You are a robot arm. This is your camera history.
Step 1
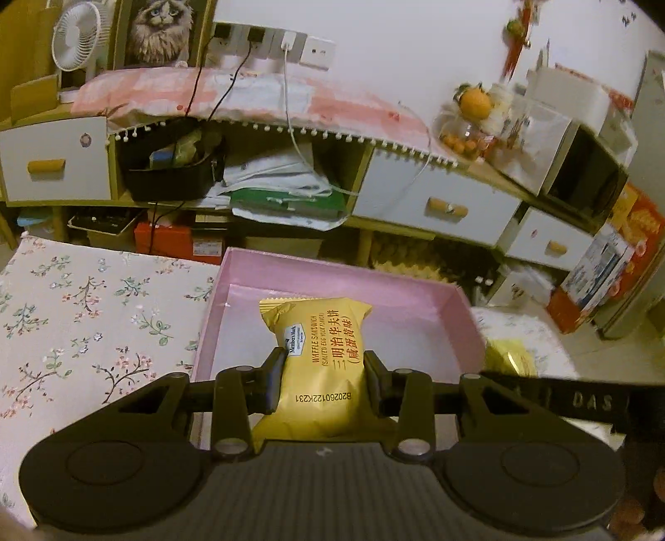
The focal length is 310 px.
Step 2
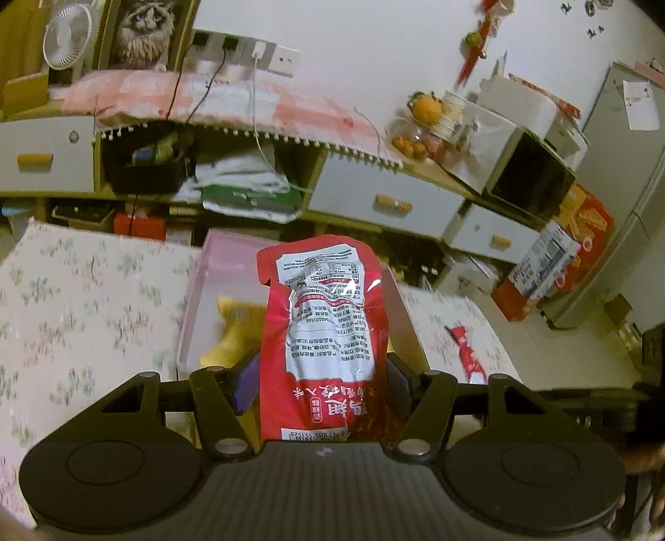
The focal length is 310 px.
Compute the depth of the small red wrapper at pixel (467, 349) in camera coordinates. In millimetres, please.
438 mm
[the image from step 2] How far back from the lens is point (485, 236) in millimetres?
966 mm
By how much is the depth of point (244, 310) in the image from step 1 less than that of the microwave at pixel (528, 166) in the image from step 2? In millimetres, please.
489 mm
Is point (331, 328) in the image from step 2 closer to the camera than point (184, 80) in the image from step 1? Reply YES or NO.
YES
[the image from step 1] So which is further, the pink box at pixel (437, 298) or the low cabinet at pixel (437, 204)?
the low cabinet
